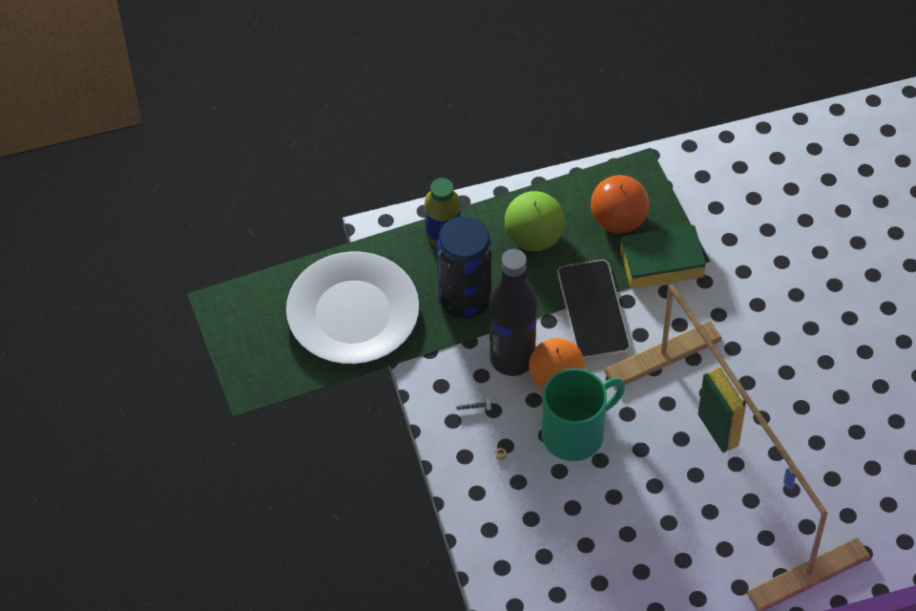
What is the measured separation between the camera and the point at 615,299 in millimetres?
3122

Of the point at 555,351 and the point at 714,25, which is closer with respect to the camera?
the point at 555,351

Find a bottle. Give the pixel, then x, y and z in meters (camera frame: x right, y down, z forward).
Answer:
(440,208), at (-0.023, -0.128, 3.110)

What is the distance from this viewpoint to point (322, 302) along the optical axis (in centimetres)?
313.0

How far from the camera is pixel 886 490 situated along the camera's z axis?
297.5 cm

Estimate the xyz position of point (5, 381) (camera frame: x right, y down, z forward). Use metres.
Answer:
(-0.777, 0.130, 4.031)

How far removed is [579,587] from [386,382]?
1.168m

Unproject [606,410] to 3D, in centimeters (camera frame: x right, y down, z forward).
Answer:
(19.0, 13.4, 301.4)

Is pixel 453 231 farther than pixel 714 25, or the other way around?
pixel 714 25

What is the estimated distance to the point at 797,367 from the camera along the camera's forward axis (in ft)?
10.086

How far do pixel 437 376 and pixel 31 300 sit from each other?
4.187ft

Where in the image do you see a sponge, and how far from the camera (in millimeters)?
(721,410), 2885 millimeters

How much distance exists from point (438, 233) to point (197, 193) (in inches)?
46.50

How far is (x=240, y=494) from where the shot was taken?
12.822 feet

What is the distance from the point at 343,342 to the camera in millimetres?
3096

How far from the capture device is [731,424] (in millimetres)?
2893

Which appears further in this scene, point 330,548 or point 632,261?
point 330,548

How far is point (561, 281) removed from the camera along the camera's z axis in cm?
313.9

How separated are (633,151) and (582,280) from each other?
0.765ft
